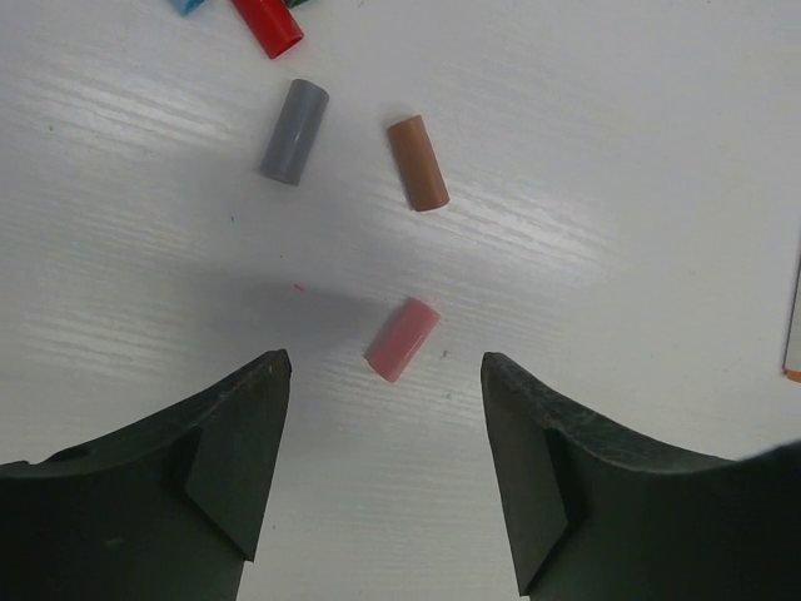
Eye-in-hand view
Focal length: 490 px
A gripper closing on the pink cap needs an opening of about 0.5 inches.
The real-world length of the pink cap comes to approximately 1.2 inches.
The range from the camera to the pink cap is 7.0 inches.
